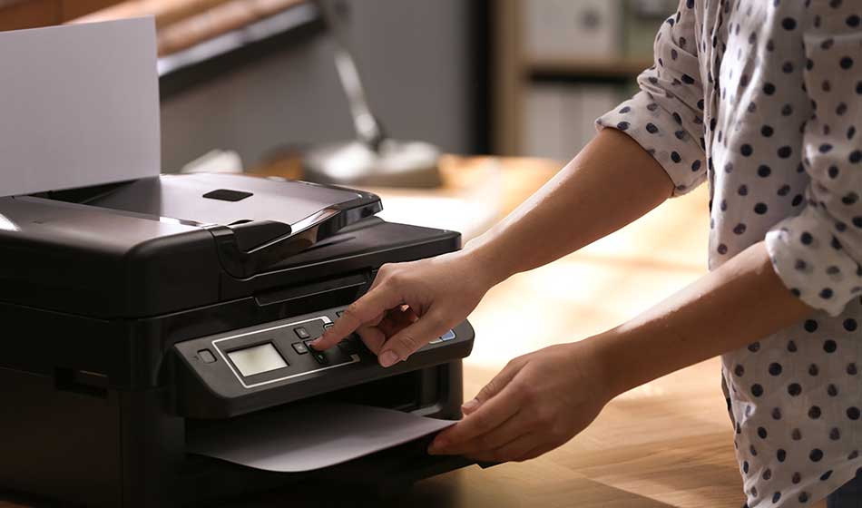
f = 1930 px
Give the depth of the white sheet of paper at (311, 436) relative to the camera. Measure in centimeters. 147.4
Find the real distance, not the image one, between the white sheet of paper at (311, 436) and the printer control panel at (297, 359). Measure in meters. 0.066
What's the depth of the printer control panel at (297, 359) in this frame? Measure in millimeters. 1448
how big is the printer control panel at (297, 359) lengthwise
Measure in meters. 0.216
